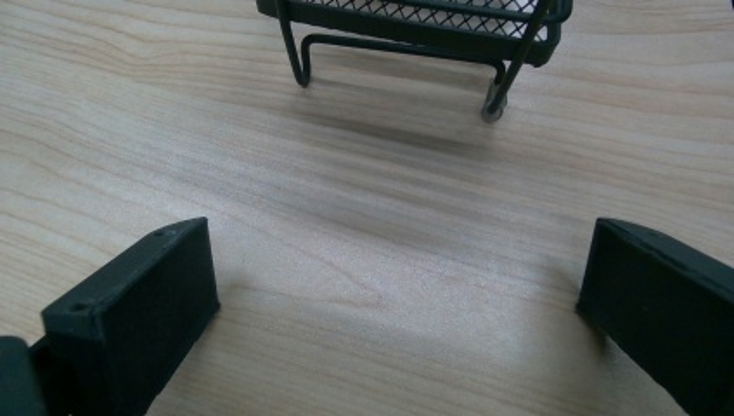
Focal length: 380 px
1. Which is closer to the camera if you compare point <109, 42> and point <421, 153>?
Point <421, 153>.
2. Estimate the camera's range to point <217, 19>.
144 millimetres.
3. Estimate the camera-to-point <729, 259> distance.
100 millimetres.
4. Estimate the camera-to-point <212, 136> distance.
120 millimetres.
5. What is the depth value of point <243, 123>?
122 millimetres.
